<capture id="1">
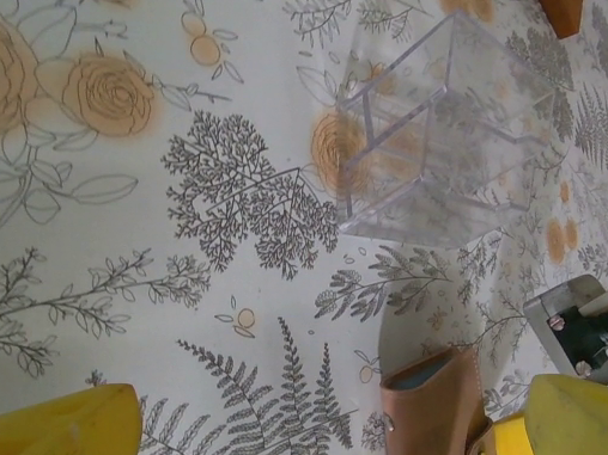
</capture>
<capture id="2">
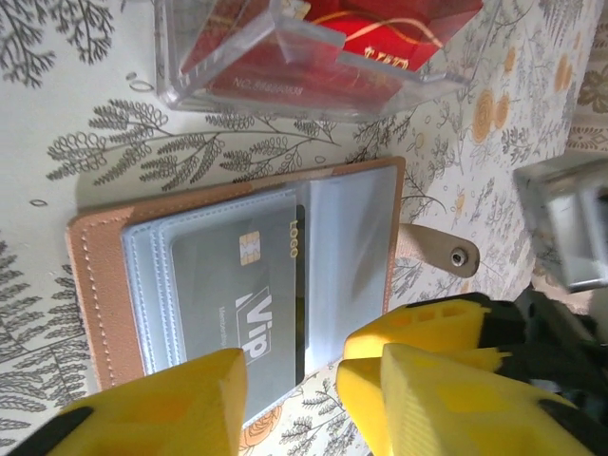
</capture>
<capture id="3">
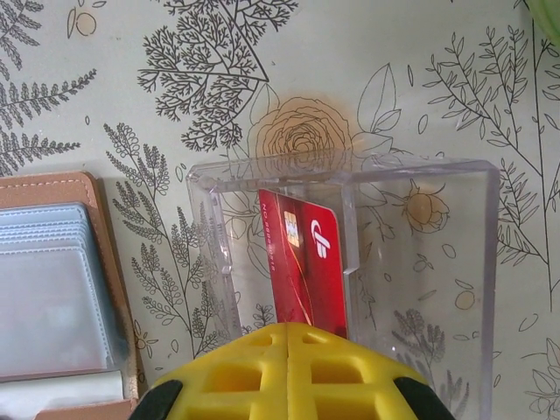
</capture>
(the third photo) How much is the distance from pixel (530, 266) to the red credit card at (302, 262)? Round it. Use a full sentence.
The distance of pixel (530, 266) from the red credit card at (302, 262) is about 4 inches.

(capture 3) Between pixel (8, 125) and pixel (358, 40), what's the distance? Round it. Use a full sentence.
A string stretched from pixel (8, 125) to pixel (358, 40) would measure 5 inches.

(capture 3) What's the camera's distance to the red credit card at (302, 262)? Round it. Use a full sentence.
The red credit card at (302, 262) sits 4 inches from the camera.

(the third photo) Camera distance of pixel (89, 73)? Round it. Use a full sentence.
From the lens, pixel (89, 73) is about 5 inches away.

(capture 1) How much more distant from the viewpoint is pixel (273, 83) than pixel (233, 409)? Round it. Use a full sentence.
The additional distance from the camera to pixel (273, 83), beyond pixel (233, 409), is 1 inch.

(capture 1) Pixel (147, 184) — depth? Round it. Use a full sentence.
The z-distance from the camera to pixel (147, 184) is 6 inches.

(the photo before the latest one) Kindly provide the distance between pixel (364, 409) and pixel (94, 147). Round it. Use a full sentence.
Measured point to point, pixel (364, 409) and pixel (94, 147) are 5 inches apart.

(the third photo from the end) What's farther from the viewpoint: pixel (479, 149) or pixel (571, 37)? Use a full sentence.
Between pixel (571, 37) and pixel (479, 149), the one that lies farther from the camera is pixel (571, 37).

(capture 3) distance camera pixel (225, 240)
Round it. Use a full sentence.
Pixel (225, 240) lies at roughly 6 inches from the camera.

